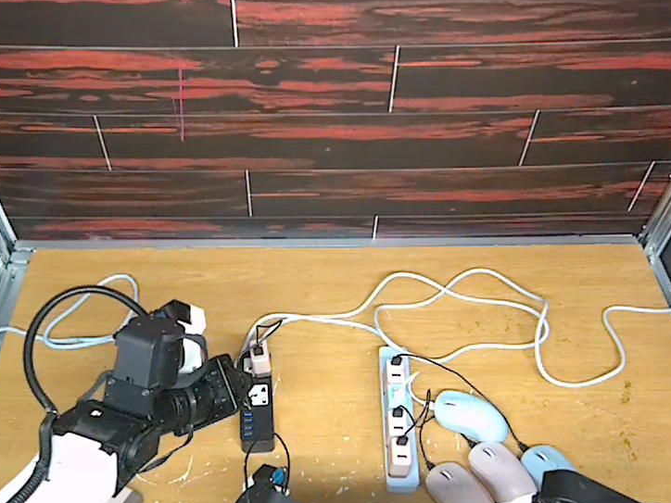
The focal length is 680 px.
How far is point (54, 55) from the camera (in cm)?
97.7
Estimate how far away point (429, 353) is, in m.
1.079
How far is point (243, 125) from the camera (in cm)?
105.7
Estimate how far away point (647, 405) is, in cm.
101.6
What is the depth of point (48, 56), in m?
0.980
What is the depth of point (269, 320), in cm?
111.1
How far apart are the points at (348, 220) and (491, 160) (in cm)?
26.5
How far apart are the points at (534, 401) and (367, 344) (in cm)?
26.7
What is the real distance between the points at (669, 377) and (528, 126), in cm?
44.5
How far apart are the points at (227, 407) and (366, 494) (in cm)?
29.1
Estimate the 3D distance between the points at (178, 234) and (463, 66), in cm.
57.0
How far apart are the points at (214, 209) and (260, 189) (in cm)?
9.1
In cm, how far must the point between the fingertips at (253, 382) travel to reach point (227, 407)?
10.8
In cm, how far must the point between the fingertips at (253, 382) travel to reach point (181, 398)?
15.2
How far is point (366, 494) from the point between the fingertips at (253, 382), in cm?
23.4
